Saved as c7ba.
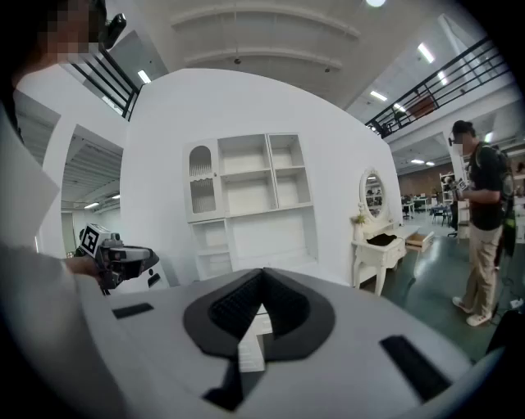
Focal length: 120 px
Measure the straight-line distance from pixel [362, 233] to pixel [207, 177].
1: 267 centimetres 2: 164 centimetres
2
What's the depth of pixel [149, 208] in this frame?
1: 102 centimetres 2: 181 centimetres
1
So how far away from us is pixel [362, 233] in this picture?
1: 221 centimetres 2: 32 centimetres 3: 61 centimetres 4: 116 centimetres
4
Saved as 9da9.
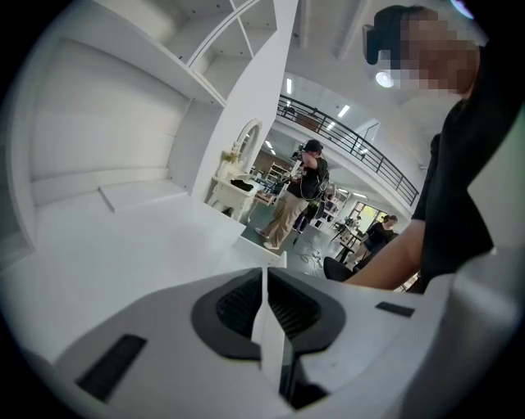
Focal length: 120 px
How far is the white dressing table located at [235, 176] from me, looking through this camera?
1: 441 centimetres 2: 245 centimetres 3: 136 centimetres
3
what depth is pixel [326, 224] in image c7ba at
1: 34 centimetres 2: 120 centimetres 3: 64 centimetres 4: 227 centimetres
2
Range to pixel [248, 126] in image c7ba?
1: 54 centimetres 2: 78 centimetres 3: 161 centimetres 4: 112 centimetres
4
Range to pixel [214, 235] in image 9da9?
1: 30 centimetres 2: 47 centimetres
2
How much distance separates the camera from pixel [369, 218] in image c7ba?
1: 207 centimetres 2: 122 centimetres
2
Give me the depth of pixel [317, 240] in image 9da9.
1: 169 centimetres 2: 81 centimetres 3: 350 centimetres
3
